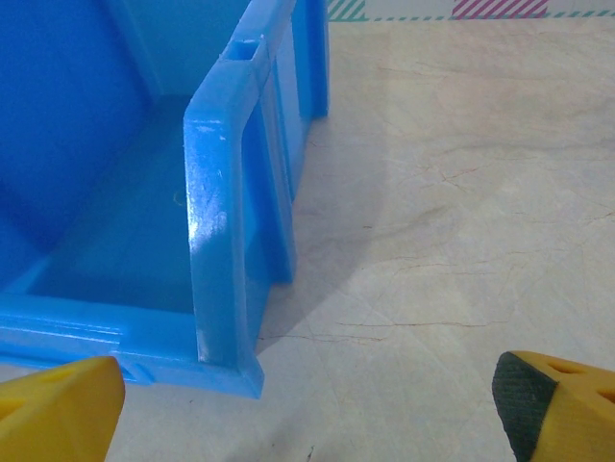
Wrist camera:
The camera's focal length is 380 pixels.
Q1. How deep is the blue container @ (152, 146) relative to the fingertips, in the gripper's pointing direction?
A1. For the fingertips to be even with the blue container @ (152, 146), the arm must advance 19.4 centimetres.

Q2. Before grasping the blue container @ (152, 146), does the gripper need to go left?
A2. yes

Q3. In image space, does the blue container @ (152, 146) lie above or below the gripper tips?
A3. The blue container @ (152, 146) appears above the gripper tips in the image.

